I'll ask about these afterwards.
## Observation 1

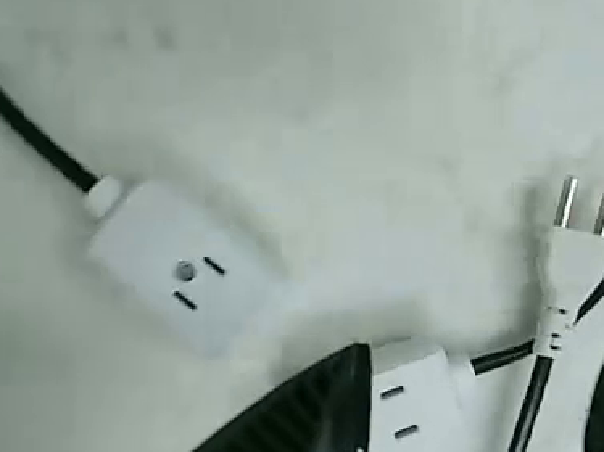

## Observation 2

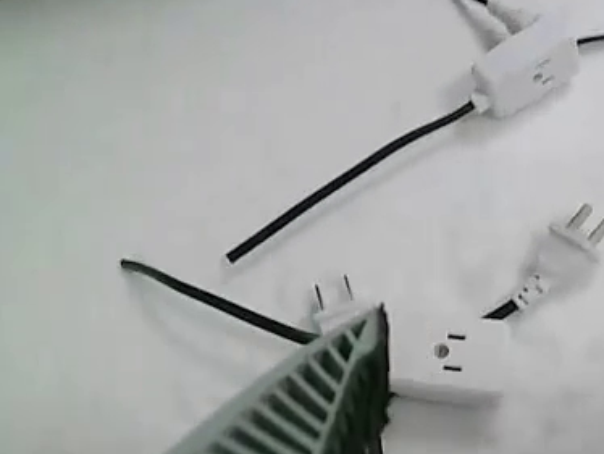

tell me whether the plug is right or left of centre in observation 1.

left

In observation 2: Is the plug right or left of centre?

right

